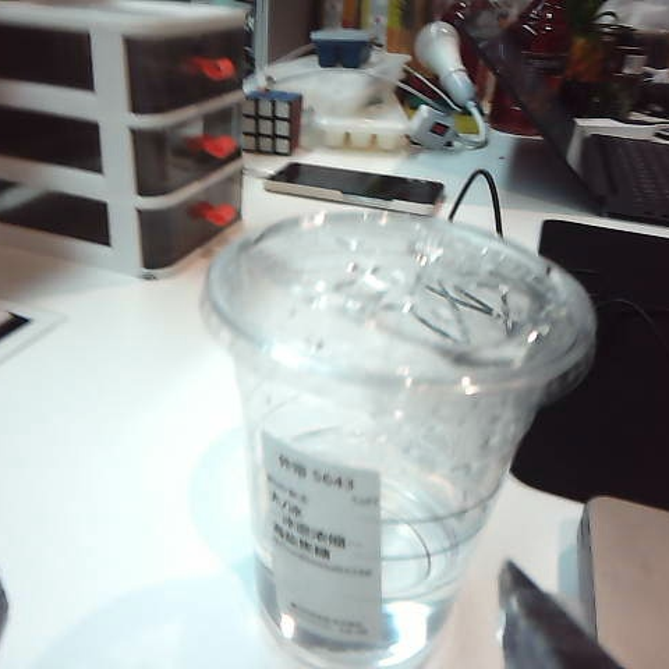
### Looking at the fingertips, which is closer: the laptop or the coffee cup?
the coffee cup

